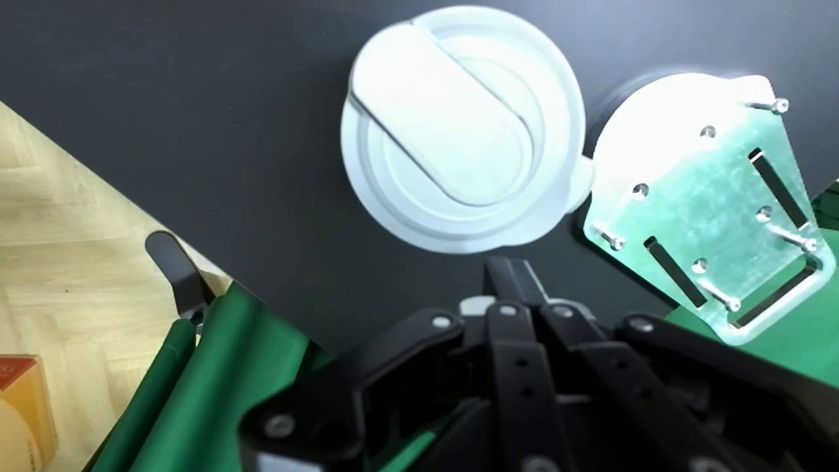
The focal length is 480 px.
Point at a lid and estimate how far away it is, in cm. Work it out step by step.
Pixel: (470, 171)
Endpoints: (342, 147), (583, 111)
Span in pixels = √((583 − 342)² + (147 − 111)²) = 244 px
Real span ≈ 8.6 cm
Distance from the camera = focal length × real span ÷ span in pixels = 480 × 8.6 ÷ 244 = 16.9 cm
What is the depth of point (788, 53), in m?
0.40
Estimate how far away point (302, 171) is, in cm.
39.9
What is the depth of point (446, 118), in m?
0.16
